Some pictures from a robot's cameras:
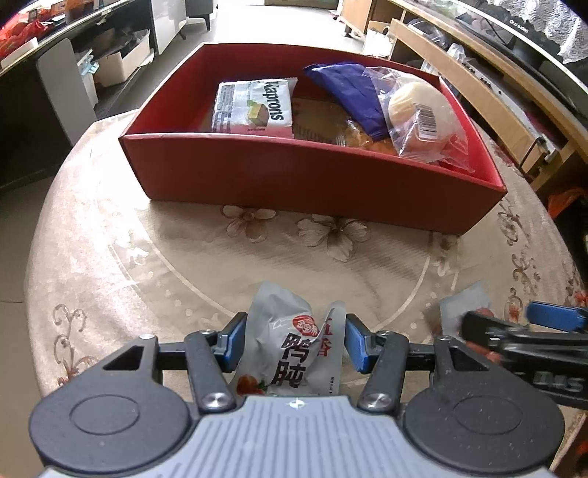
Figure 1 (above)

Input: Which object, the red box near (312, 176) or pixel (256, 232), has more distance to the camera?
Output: Pixel (256, 232).
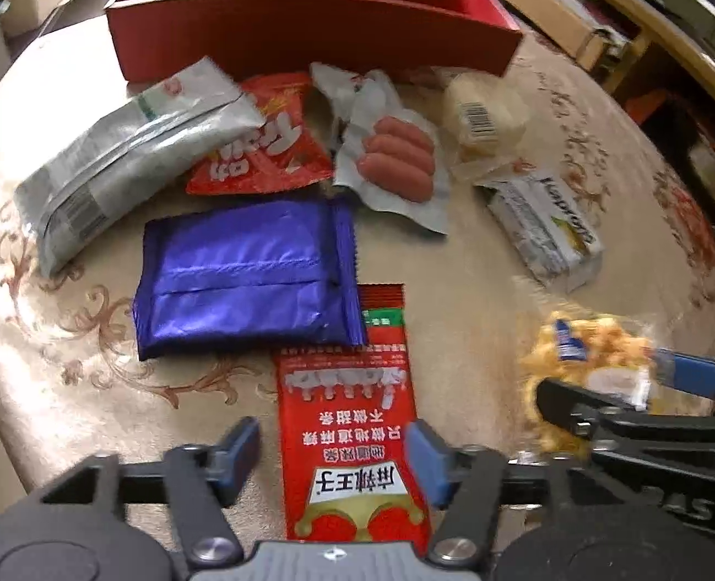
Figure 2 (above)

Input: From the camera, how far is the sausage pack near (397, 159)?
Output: 218 millimetres.
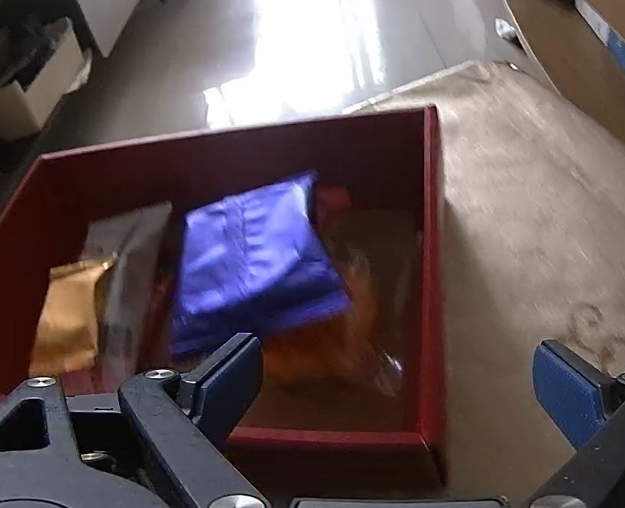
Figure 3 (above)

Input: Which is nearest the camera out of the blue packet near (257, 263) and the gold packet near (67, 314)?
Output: The blue packet.
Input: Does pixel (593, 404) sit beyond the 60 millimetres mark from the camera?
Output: Yes.
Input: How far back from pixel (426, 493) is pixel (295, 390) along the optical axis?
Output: 41 millimetres.
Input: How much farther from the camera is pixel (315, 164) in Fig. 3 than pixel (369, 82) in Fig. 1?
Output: 103 millimetres.
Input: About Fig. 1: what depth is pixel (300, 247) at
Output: 194 millimetres.
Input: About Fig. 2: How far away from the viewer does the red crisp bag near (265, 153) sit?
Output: 205 millimetres.
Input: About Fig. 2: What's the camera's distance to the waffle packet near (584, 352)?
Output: 153 millimetres.
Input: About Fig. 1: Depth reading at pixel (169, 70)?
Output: 838 millimetres.
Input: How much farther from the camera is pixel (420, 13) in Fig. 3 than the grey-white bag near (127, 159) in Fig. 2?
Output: 909 millimetres.
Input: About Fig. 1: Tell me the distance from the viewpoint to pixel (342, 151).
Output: 148 millimetres.
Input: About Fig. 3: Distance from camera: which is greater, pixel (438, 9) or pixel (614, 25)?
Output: Pixel (438, 9).
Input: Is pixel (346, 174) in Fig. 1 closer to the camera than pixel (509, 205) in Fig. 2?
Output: Yes.
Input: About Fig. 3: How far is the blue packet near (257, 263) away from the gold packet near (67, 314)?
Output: 126 millimetres.
